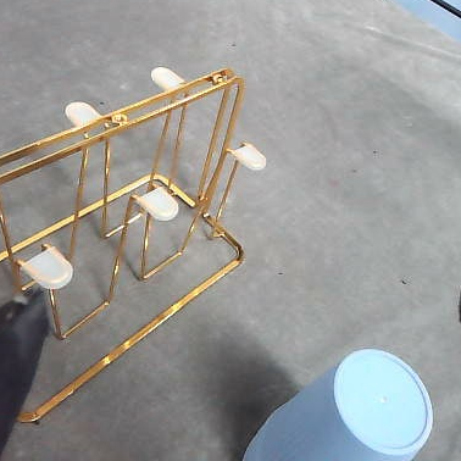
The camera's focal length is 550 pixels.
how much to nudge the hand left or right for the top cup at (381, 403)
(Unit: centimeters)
6.7 cm to the right
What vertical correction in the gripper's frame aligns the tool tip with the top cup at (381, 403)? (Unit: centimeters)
15.3 cm down
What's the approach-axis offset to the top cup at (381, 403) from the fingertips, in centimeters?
Around 13.2 cm
